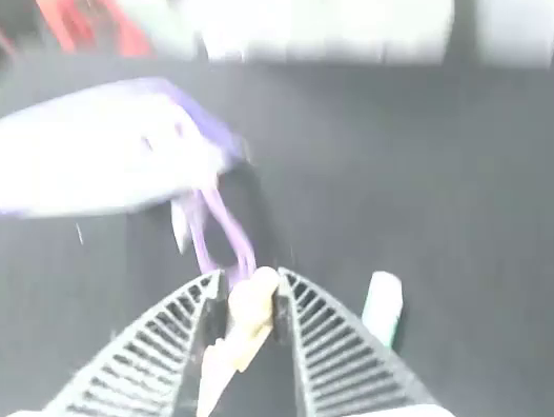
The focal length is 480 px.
**What is the distance between the camera and the spot at column 527, row 186?**
~34.1 cm

**Please report the distance between the lens and the glue stick at column 383, row 306.**
~31.9 cm

**Tell me how far into the scene the spot at column 450, row 57 sits, measured from the camera.**
~42.7 cm

**I'd like to know which is nearer the camera: the spot at column 364, row 265 or the spot at column 186, row 66.**
the spot at column 364, row 265

**For the spot at column 109, row 340 and the spot at column 15, row 272, whose distance to the camera is larger?**
the spot at column 15, row 272

**is the spot at column 344, row 47 further away than 100 cm from cam
Answer yes or no.**
no

